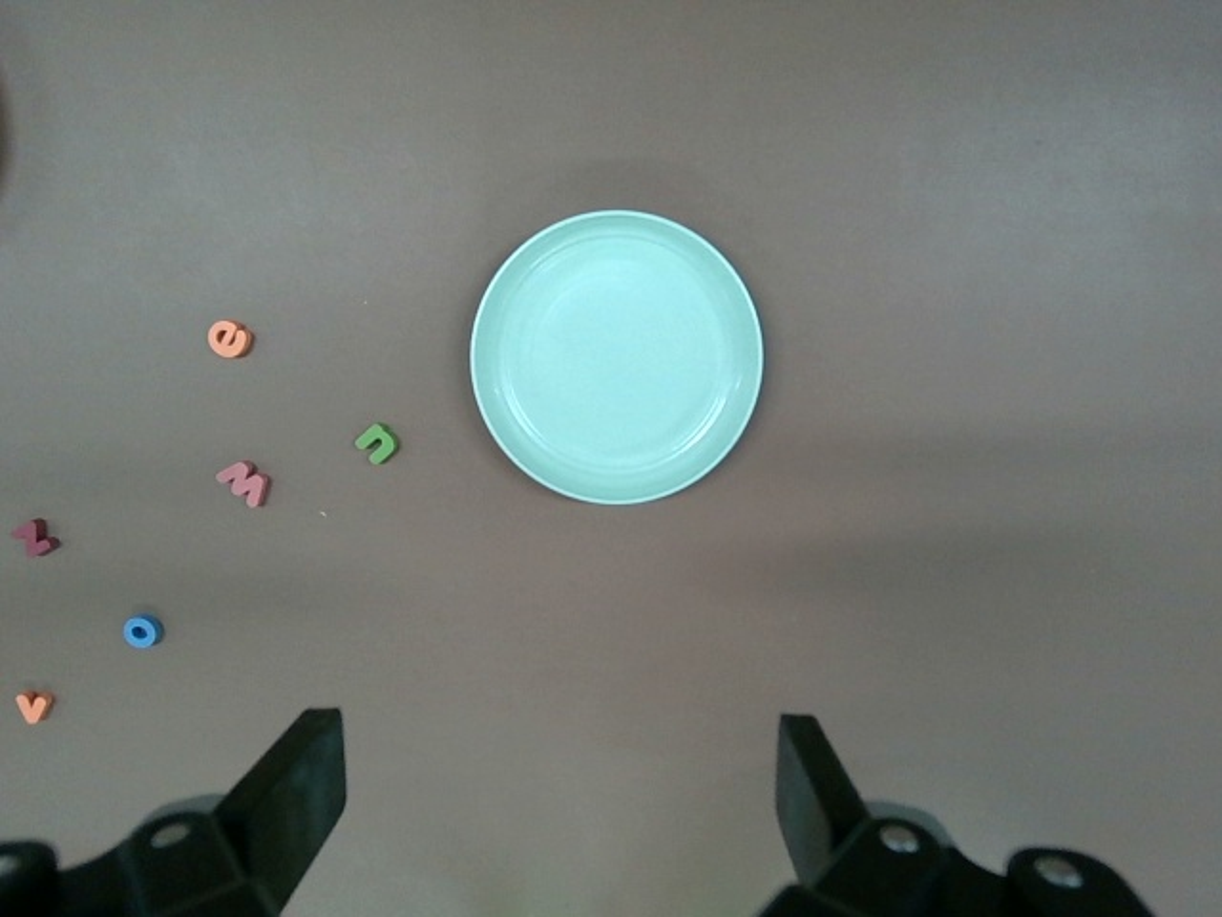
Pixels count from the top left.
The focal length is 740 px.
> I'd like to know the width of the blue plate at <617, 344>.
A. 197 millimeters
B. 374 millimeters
A.
